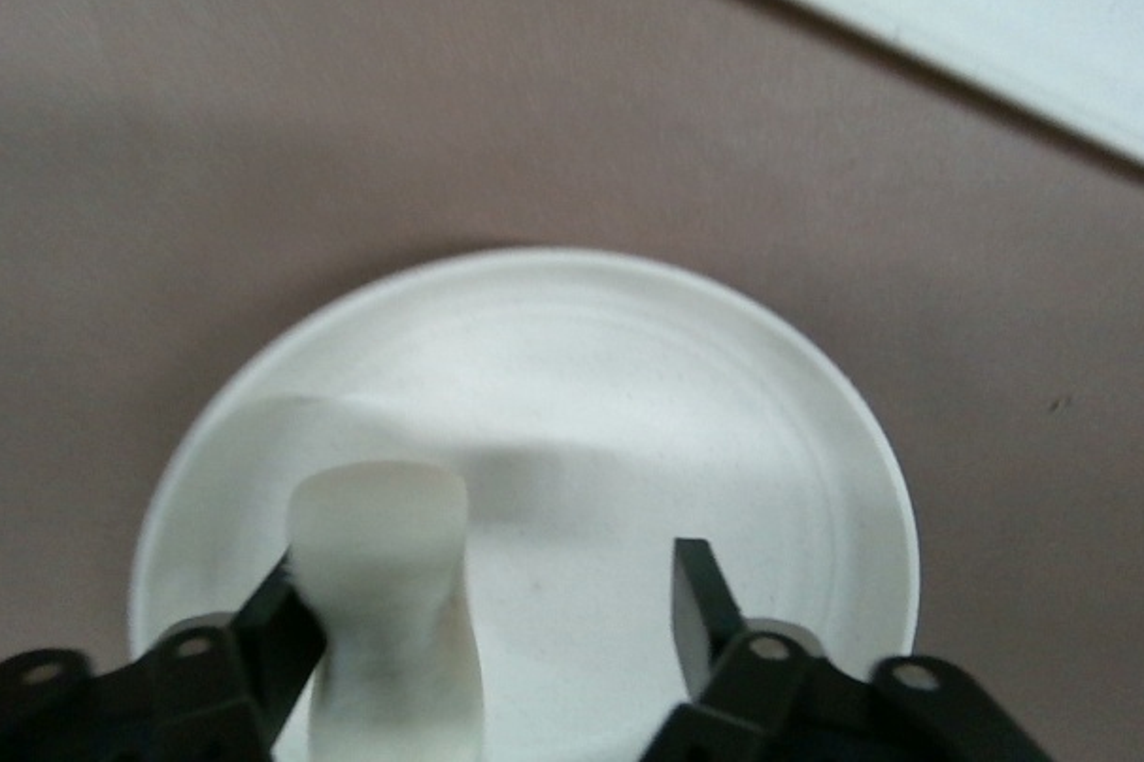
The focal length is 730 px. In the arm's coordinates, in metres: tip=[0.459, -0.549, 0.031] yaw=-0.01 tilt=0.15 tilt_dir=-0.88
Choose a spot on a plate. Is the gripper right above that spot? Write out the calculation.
Plate: pixel (691, 404)
Spot straight below the gripper: (497, 523)
Gap right in the image ≈ 0.053 m
Gap up in the image ≈ 0.032 m
Image right, in the arm's axes = (cos(yaw), sin(yaw)) = (cos(-0.01), sin(-0.01)) = (1.000, -0.010)
Image up, in the arm's axes = (-sin(yaw), cos(yaw)) = (0.010, 1.000)
Move = gap right · image right + gap up · image up = 0.053 · (1.000, -0.010) + 0.032 · (0.010, 1.000) = (0.053, 0.031) m
Target = tip + move = (0.459, -0.549) + (0.053, 0.031) = (0.512, -0.518) m
Length of the move = √(0.053² + 0.031²) = 0.061 m
Lined up (within 0.02 m)? 0.061 ≥ 0.02, so no
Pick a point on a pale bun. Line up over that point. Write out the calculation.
Pale bun: pixel (384, 613)
Spot straight below the gripper: (497, 523)
Gap right in the image ≈ -0.022 m
Gap up in the image ≈ 0.014 m (as if seen from straight overhead; perspective puts the point's pixel below the landing spot)
Image right, in the arm's axes = (cos(yaw), sin(yaw)) = (cos(-0.01), sin(-0.01)) = (1.000, -0.010)
Image up, in the arm's axes = (-sin(yaw), cos(yaw)) = (0.010, 1.000)
Move = gap right · image right + gap up · image up = -0.022 · (1.000, -0.010) + 0.014 · (0.010, 1.000) = (-0.022, 0.014) m
Target = tip + move = (0.459, -0.549) + (-0.022, 0.014) = (0.437, -0.535) m
Length of the move = √((-0.022)² + 0.014²) = 0.026 m
Lined up before the move (within 0.02 m)? 0.026 ≥ 0.02, so no
